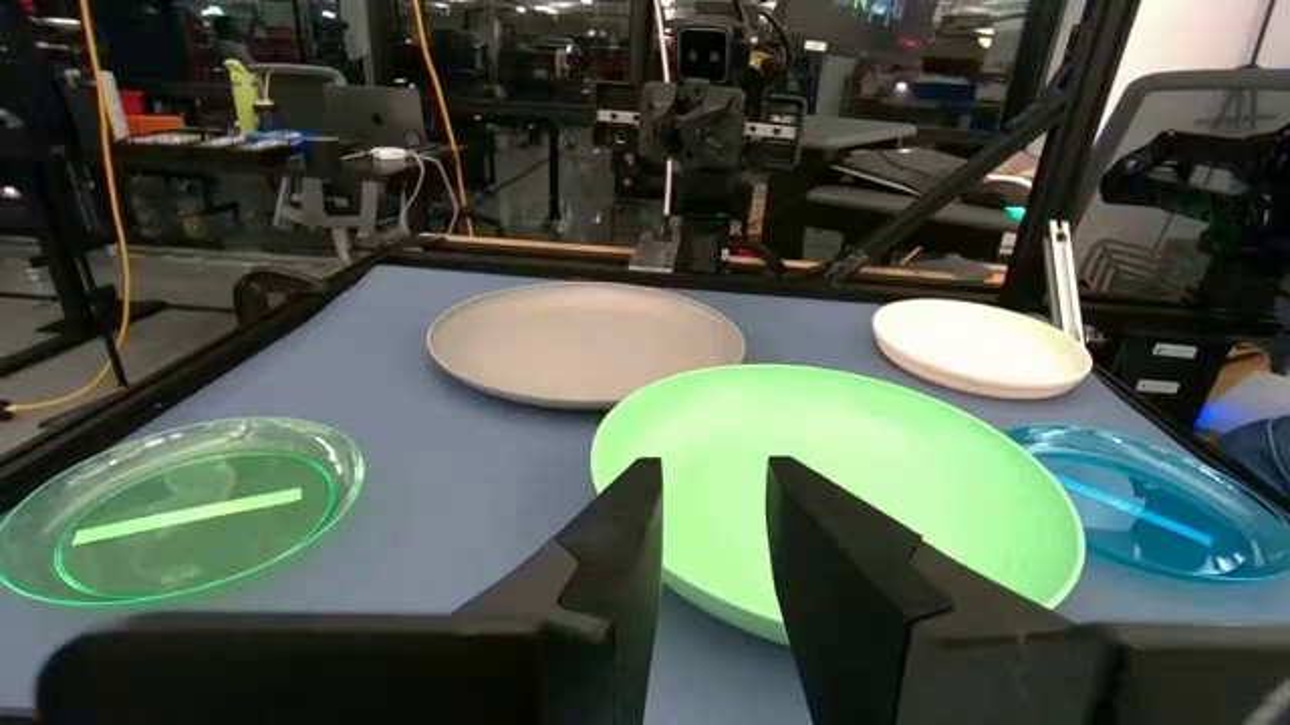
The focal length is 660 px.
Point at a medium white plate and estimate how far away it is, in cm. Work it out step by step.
Location: (557, 345)
Edge pixels: (428, 345), (744, 345)
Apparent size = 744 − 428 = 316 px
True size ≈ 26.4 cm
Depth = focal length × true size / apparent size = 660 × 26.4 / 316 = 55.1 cm
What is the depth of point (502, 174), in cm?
321.4
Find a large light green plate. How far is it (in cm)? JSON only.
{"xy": [908, 452], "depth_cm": 42.9}
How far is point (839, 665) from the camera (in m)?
0.07
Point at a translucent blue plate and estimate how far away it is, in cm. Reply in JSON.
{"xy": [1176, 520], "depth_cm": 38.9}
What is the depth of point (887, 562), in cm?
6.9
